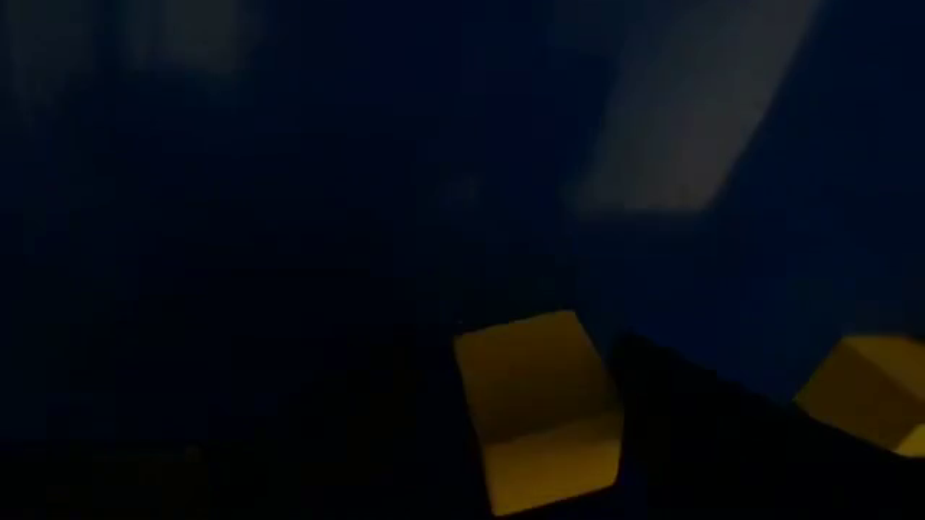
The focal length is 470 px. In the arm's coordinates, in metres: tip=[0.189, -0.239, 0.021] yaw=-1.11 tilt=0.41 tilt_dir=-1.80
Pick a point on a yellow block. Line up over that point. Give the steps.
Yellow block: at (541, 395)
Spot straight below the gripper: (513, 340)
Error right in the picture ≈ -0.002 m
Error up in the picture ≈ 0.004 m
Picture right, in the arm's axes = (cos(yaw), sin(yaw)) = (cos(-1.11), sin(-1.11)) = (0.445, -0.896)
Picture up, in the arm's axes = (-sin(yaw), cos(yaw)) = (0.896, 0.445)
Move = error right * picture right + error up * picture up = -0.002 * (0.445, -0.896) + 0.004 * (0.896, 0.445) = (0.003, 0.004) m
Target = tip + move = (0.189, -0.239) + (0.003, 0.004) = (0.192, -0.235) m
Distance to move = sqrt(0.003^2 + 0.004^2) = 0.005 m
Already lined up (within 0.02 m)? 0.005 < 0.02, so yes
